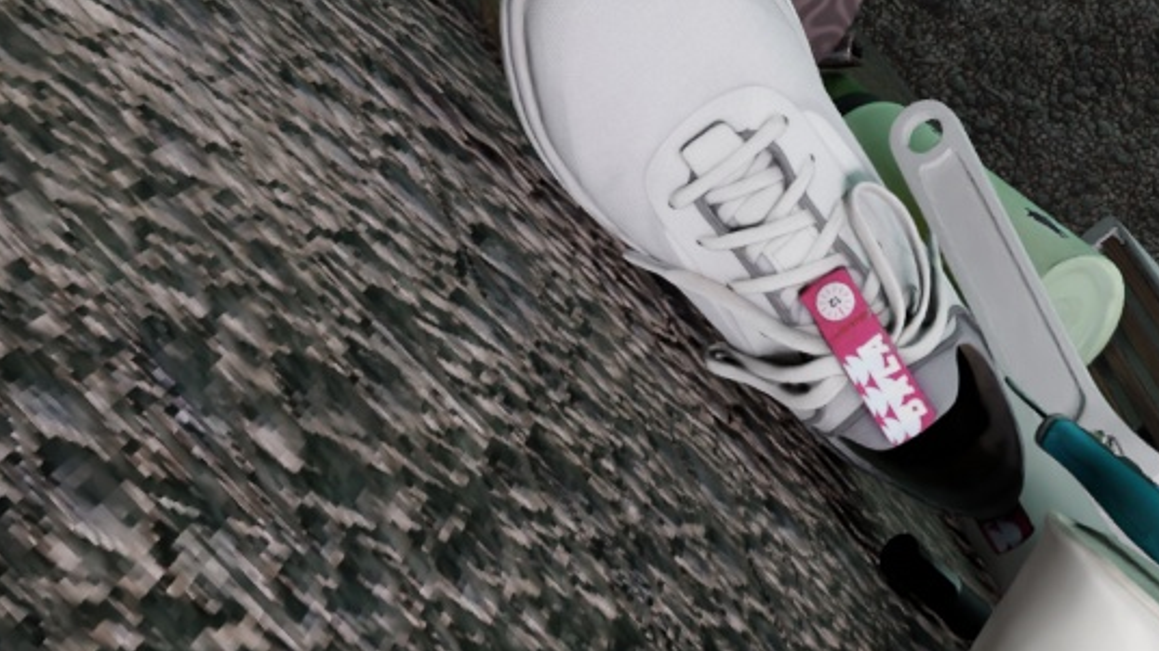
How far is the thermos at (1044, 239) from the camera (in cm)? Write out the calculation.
Edge pixels: (832, 75), (1117, 329)
Physical span parallel to the image plane ≈ 20.1 cm
Span in pixels = √((1117 − 832)² + (329 − 75)²) = 382 px
Focal length ≈ 1980 px
Distance = focal length × physical span ÷ span in pixels = 1980 × 20.1 ÷ 382 = 104.2 cm
